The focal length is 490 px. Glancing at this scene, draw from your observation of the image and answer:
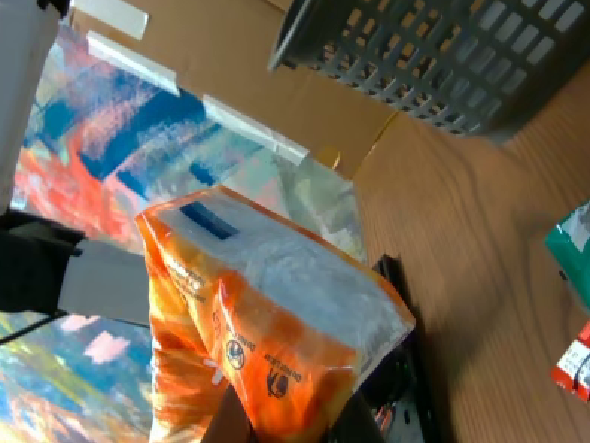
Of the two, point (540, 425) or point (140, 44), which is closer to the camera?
point (540, 425)

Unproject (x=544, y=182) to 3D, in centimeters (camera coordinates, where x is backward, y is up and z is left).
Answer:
(-47.7, 3.8, -24.3)

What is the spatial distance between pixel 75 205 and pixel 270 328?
110.6cm

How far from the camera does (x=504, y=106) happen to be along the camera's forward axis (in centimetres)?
52.7

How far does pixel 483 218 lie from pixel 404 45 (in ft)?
0.669

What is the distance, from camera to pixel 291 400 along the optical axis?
69mm

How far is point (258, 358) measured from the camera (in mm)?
71

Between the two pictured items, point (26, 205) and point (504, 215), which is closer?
point (504, 215)

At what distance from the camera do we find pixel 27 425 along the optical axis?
1.518 metres

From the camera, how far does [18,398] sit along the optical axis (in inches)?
57.09

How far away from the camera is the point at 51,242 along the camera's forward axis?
15.35 inches

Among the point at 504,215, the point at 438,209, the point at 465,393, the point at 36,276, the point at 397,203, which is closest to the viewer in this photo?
the point at 36,276

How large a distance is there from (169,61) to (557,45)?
2.138 feet

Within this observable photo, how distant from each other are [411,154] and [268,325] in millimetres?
755

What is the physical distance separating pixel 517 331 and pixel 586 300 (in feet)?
0.277

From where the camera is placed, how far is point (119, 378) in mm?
1394

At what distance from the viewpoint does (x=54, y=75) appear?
92.1cm

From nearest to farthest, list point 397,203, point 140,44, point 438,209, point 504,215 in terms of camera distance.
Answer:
point 504,215, point 438,209, point 397,203, point 140,44

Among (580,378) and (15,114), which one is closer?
(580,378)

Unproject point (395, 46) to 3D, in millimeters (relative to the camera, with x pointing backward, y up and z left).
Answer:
(-488, 173, -100)

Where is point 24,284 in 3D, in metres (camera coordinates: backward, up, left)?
(-0.373, -0.049, 0.213)

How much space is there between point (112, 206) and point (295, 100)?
0.470 meters

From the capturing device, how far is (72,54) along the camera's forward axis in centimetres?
90.2
